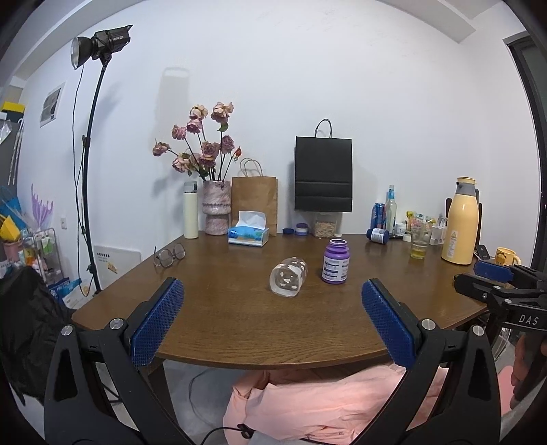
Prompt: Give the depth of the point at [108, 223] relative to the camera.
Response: 990 millimetres

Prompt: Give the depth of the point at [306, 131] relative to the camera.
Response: 946 millimetres

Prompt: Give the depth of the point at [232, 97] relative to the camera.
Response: 913 millimetres

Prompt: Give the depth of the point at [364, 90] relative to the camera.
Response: 908 millimetres

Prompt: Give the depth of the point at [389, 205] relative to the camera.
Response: 980 millimetres

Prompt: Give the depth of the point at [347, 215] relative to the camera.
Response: 1015 millimetres

